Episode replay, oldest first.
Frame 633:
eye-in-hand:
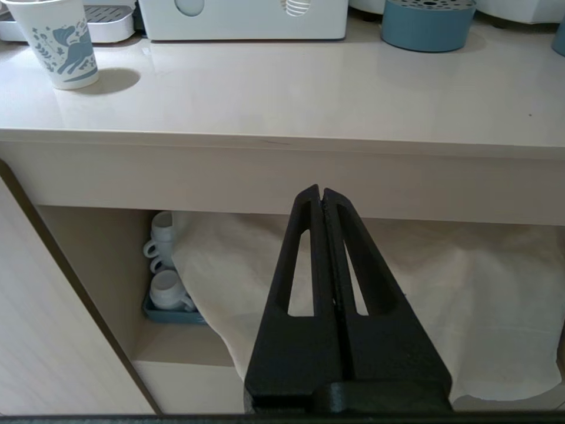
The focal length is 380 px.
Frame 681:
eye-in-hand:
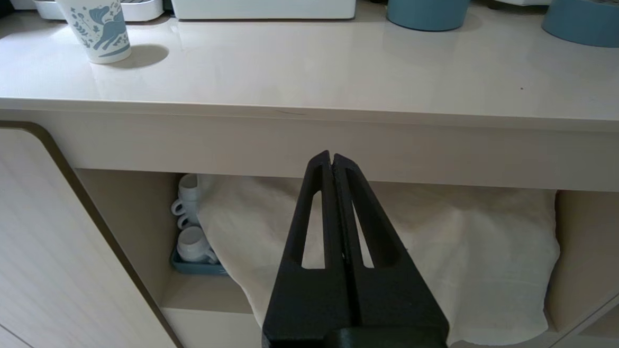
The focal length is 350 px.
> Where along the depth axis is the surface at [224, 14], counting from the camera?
about 52.9 cm
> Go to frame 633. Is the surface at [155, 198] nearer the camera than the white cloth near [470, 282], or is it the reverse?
the surface at [155, 198]
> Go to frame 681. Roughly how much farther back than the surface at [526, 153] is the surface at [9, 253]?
about 17.7 cm
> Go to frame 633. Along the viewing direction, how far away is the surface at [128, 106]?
about 40.5 cm
